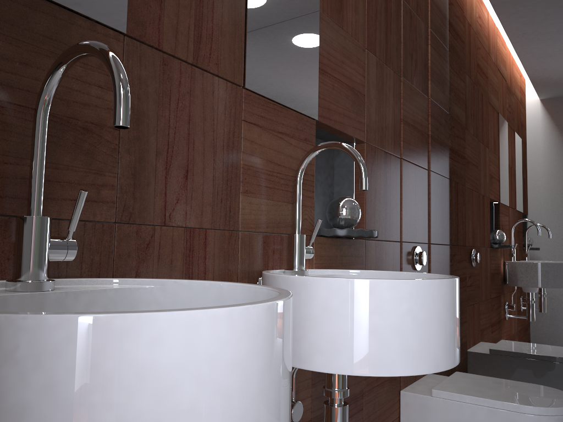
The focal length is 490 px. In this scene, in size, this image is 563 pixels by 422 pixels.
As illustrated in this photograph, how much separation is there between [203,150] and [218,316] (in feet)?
2.04

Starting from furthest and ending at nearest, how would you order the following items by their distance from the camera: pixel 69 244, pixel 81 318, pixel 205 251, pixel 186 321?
pixel 205 251 > pixel 69 244 > pixel 186 321 > pixel 81 318

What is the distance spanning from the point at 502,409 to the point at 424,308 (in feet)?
3.20

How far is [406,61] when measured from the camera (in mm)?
1922

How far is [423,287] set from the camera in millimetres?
869

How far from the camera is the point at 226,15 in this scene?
1.04 meters

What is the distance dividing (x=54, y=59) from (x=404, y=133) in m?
1.42

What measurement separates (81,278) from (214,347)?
409 mm

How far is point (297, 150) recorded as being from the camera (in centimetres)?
125

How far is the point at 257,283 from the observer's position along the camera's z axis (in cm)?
107

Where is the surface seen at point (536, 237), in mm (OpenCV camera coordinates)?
(1110, 114, 2120)

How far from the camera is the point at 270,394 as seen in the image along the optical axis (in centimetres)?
44

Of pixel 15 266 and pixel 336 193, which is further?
pixel 336 193

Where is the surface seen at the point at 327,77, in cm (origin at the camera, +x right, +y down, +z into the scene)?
(13, -38, 140)

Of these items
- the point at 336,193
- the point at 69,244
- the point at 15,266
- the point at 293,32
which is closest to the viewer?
the point at 15,266

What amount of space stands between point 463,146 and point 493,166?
172 millimetres

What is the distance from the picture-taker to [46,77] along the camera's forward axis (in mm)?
631

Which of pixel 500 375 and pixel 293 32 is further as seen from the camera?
pixel 500 375

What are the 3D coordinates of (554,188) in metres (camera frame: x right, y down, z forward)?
(1.17, -0.10, 2.10)

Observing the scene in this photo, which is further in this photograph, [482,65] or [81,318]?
[482,65]

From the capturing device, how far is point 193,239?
0.94 m

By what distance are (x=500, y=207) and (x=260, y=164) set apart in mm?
1511

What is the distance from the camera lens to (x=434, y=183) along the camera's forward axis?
215 centimetres
